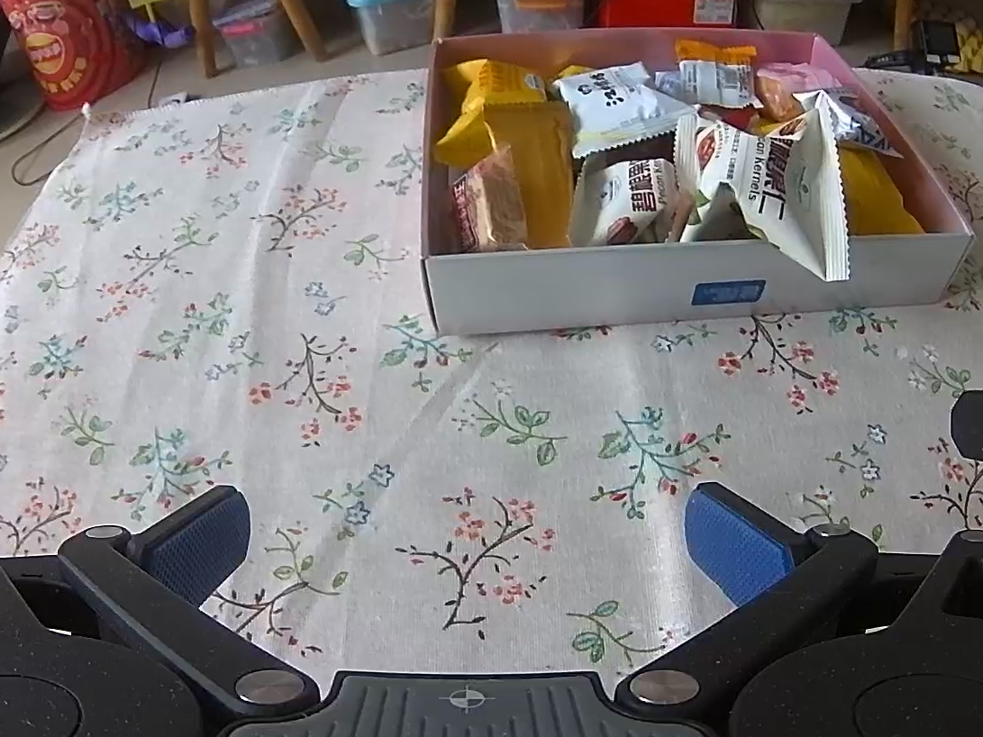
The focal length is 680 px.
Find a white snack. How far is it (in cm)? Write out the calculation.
Pixel: (620, 204)
Edges: (574, 203), (674, 201)
Apparent size = √((674 − 574)² + (203 − 201)²) = 100 px
Real size ≈ 4.1 cm
Distance from the camera = focal length × real size / apparent size = 680 × 4.1 / 100 = 27.9 cm
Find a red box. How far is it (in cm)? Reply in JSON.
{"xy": [665, 4], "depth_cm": 98.9}
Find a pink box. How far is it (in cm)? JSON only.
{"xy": [650, 281], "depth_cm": 26.0}
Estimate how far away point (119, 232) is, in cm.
37.1
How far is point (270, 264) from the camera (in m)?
0.336
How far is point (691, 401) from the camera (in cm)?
25.5
